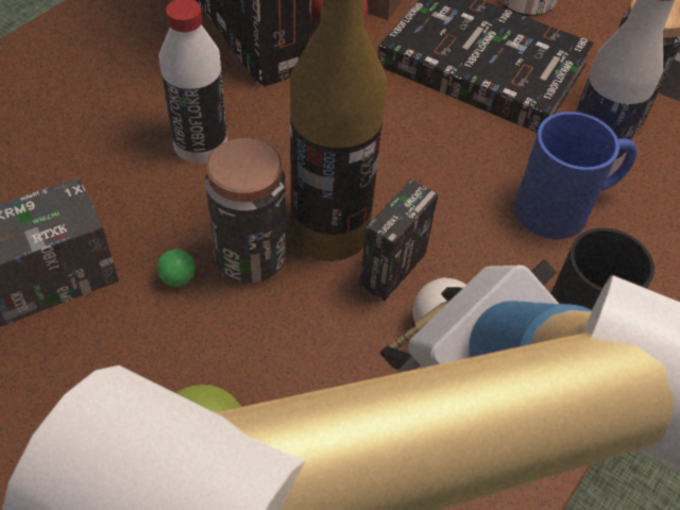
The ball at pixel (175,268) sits 0.713 m from the camera.
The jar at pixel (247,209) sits 0.656 m from the camera.
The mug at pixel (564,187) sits 0.733 m from the camera.
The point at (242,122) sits 0.868 m from the camera.
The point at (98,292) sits 0.730 m from the camera.
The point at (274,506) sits 0.200 m from the camera.
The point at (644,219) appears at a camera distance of 0.811 m.
